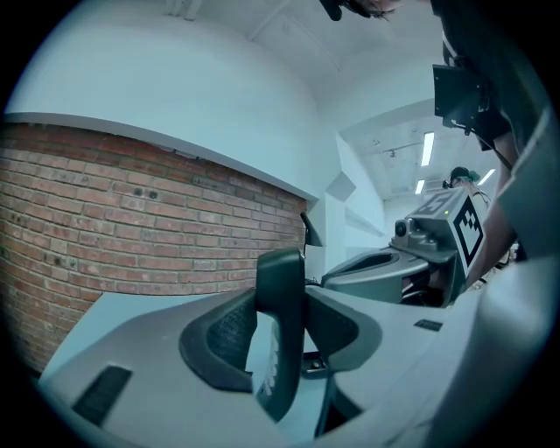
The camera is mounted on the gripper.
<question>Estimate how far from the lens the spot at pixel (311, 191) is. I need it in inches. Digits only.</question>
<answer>39.5</answer>
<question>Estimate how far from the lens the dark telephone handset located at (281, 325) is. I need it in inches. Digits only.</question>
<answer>3.7</answer>
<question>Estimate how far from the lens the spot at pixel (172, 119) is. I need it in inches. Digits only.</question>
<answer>14.9</answer>
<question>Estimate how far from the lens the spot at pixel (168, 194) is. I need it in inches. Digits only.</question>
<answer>19.1</answer>
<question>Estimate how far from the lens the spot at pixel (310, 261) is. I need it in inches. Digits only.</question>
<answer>40.4</answer>
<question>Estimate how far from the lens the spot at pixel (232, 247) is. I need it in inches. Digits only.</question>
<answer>26.8</answer>
